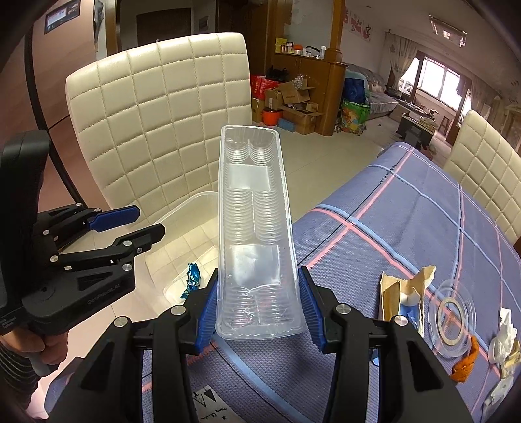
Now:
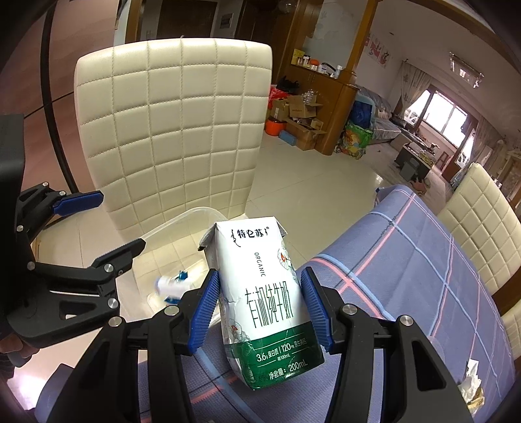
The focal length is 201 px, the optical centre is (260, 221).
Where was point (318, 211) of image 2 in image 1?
[327, 191]
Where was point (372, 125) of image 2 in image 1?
[368, 100]
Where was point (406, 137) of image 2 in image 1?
[404, 107]
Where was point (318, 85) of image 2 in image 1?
[306, 68]
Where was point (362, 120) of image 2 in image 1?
[356, 96]
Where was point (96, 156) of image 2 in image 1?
[97, 158]
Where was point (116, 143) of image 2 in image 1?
[113, 144]
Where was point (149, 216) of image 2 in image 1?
[155, 210]
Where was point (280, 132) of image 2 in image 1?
[278, 121]
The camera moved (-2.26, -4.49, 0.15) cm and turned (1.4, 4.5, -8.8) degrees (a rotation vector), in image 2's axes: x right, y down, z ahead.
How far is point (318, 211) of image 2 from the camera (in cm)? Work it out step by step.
Same point in image 1: (327, 191)
Lens distortion: small
Without the rotation = (327, 191) rotated by (-1.4, -4.5, 8.8) degrees = (313, 206)
Disparity in x = 313 − 318 = -5 px, too small to triangulate
Estimated depth ≈ 145.3 cm
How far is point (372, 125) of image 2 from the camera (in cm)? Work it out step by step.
Same point in image 1: (368, 100)
Lens distortion: too large to triangulate
Estimated depth ≈ 221.0 cm
